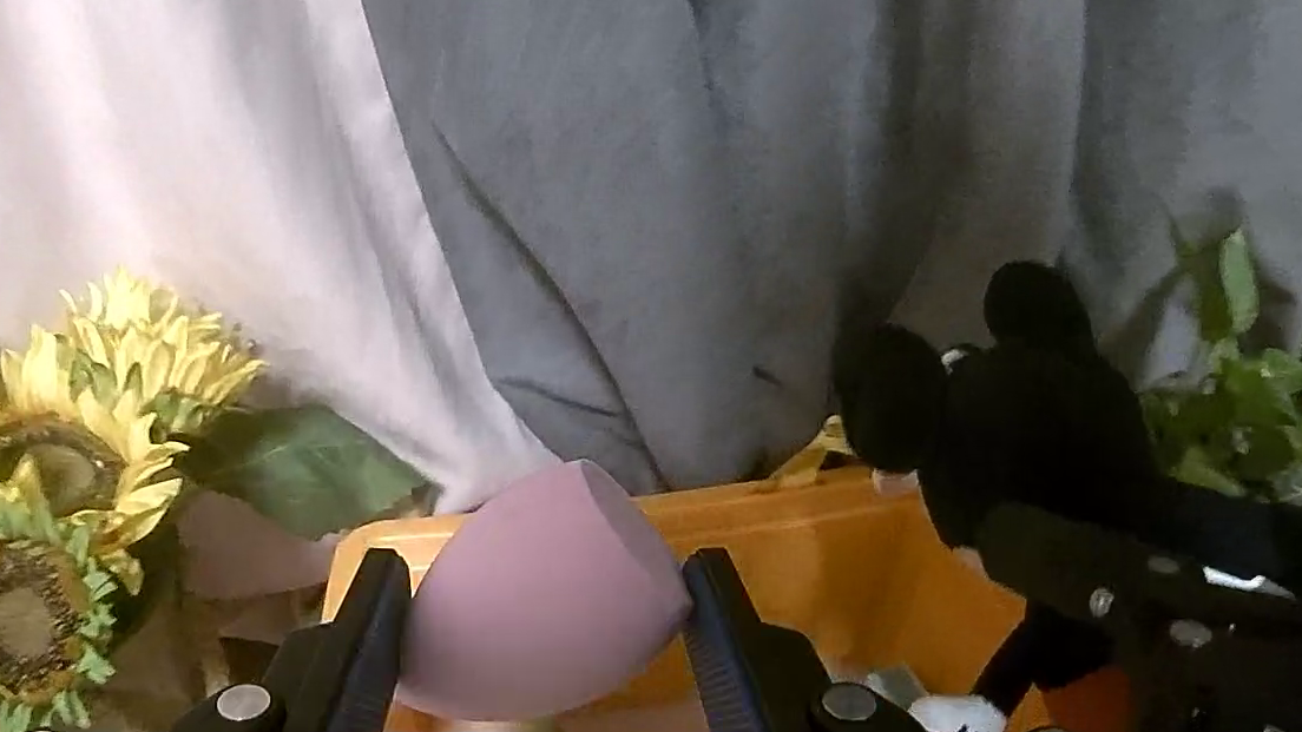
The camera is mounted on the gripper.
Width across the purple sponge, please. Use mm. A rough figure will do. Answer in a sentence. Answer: The real width of the purple sponge is roughly 35 mm.
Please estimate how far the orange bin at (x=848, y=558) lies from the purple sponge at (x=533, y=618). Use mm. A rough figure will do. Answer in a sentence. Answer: As the crow flies, the orange bin to the purple sponge is 277 mm.
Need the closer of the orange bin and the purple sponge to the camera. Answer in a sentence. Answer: In the depth comparison of the orange bin and the purple sponge, the closer one is the purple sponge.
